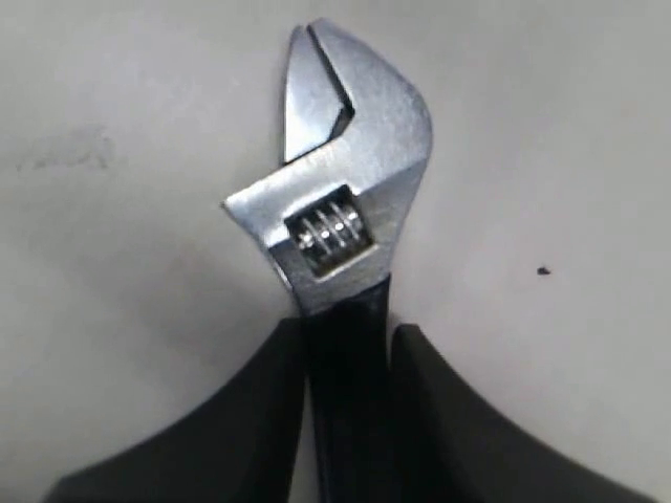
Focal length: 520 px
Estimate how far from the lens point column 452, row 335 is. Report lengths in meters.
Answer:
About 0.122m
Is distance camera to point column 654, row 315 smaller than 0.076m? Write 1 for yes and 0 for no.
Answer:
0
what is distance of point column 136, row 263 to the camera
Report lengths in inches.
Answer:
About 4.1in
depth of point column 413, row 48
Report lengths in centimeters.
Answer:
About 11.3cm
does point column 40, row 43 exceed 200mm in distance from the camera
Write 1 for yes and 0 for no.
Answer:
0
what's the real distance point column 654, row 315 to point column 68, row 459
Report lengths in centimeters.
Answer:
About 14.1cm
